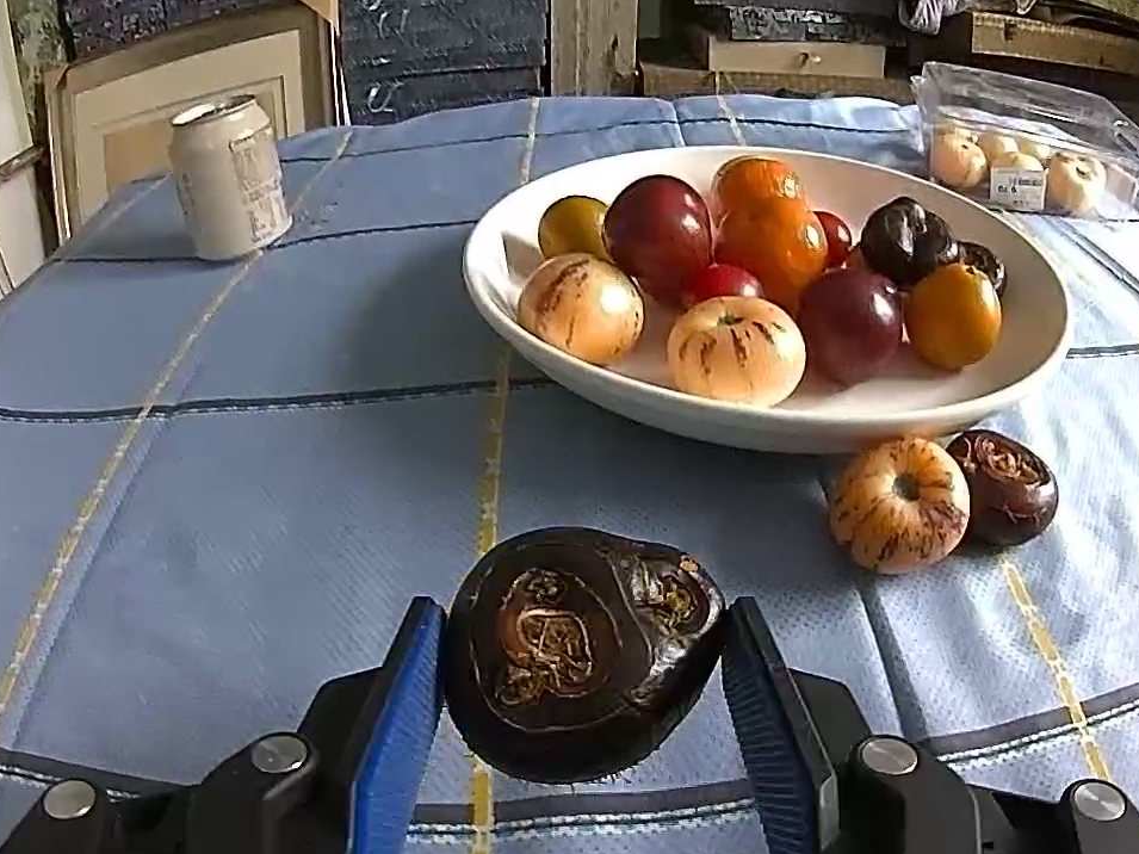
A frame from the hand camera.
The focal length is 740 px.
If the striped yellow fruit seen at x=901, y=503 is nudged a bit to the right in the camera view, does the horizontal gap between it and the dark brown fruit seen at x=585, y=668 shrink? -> No
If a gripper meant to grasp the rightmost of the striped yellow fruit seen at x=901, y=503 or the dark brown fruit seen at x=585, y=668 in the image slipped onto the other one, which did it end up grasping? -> The dark brown fruit
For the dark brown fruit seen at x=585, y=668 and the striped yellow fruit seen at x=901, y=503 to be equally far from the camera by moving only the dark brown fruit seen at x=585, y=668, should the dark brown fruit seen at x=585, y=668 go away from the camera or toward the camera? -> Away from the camera
